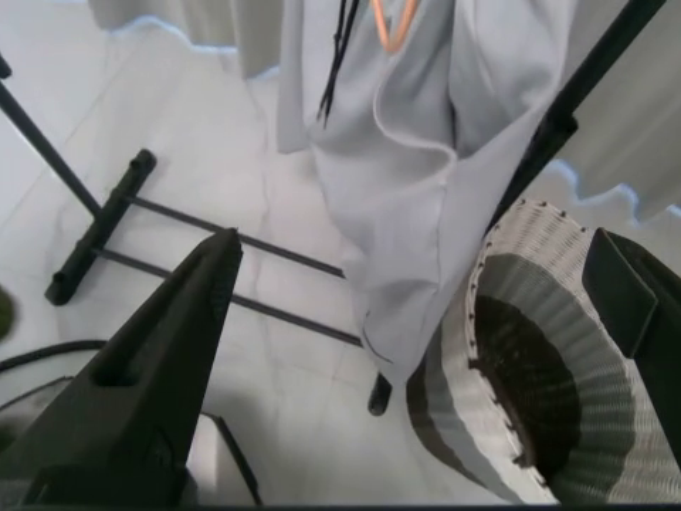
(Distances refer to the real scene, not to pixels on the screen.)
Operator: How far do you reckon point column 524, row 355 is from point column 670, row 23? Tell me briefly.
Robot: That's roughly 29.8 inches.
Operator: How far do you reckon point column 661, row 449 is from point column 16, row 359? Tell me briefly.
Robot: That's roughly 46.9 inches.
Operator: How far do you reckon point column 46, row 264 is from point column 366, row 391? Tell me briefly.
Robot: That's roughly 30.0 inches.
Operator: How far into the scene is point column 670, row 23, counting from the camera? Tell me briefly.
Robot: That's 34.3 inches.
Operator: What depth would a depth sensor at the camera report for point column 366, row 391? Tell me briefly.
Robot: That's 40.0 inches.
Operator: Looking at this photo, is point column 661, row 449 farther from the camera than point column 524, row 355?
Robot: nope
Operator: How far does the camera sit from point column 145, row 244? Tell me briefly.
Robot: Point column 145, row 244 sits about 43.0 inches away.
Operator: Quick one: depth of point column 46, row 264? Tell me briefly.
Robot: Point column 46, row 264 sits about 41.4 inches away.
